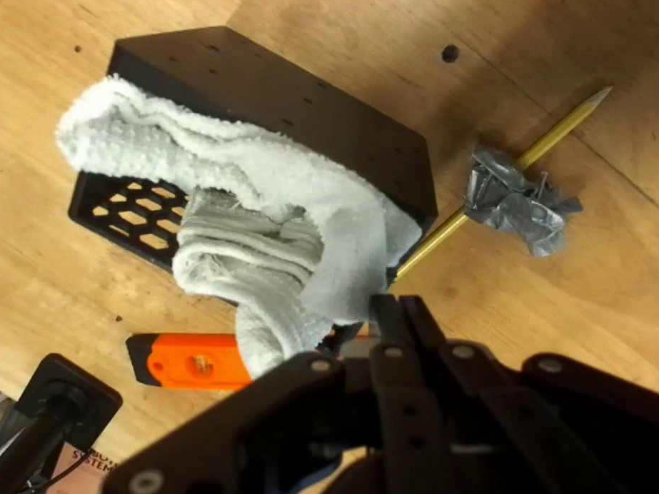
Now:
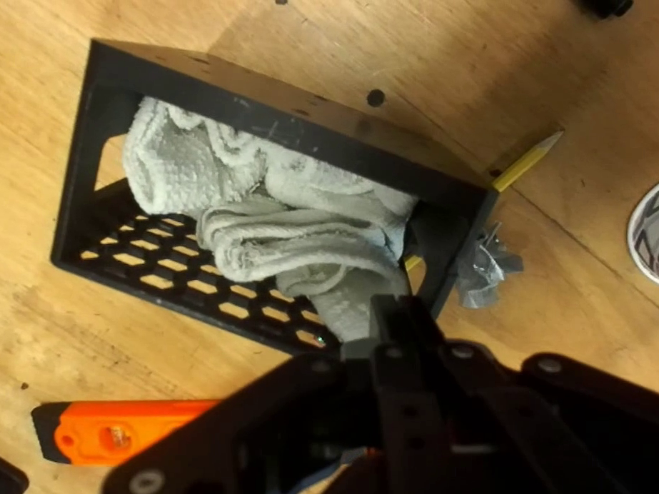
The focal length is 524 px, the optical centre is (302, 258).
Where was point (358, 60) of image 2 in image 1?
[434, 16]
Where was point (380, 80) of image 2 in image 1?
[455, 35]
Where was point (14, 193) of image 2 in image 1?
hidden
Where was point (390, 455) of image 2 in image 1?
on the gripper
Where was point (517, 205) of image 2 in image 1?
[585, 158]
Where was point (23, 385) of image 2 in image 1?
[118, 318]
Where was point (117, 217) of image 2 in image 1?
moved
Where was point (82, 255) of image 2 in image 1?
moved
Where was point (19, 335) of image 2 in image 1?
[114, 273]
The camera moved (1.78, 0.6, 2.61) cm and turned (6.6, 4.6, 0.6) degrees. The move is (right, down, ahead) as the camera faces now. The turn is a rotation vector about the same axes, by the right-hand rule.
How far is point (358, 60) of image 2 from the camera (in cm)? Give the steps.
Same point in image 1: (434, 16)
Lens distortion: small
Corrected for the turn = (434, 16) rotated by (-6.6, -4.6, -0.6) degrees = (383, 88)
Parallax in y = 88 - 60 = 28 px
Pixels from centre = 88 - 258 = -170 px
Depth = (focal length * move down - pixels from centre * move ahead) / parallax = (524 * 0.6 - (-170) * 2.61) / 28 = (314.4 - (-443.7)) / 28 = 758.1 / 28 = 27.1 cm
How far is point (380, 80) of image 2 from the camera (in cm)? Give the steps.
Same point in image 1: (455, 35)
Lens distortion: small
Corrected for the turn = (455, 35) rotated by (-6.6, -4.6, -0.6) degrees = (403, 105)
Parallax in y = 105 - 80 = 25 px
Pixels from centre = 105 - 258 = -153 px
Depth = (focal length * move down - pixels from centre * move ahead) / parallax = (524 * 0.6 - (-153) * 2.61) / 25 = (314.4 - (-399.33)) / 25 = 713.73 / 25 = 28.5 cm
